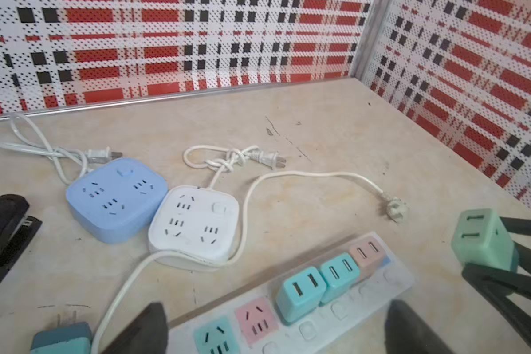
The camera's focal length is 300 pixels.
Q: From the camera's view, which side of the green plug at (x=481, y=239) faces away from the strip at (x=346, y=308), right or left, so a sideways reach there won't hit the strip at (x=346, y=308)?
A: right
Q: If a reach ended at the green plug at (x=481, y=239) instead of the strip at (x=346, y=308), which way must the arm go to fix it, left or right?
A: left
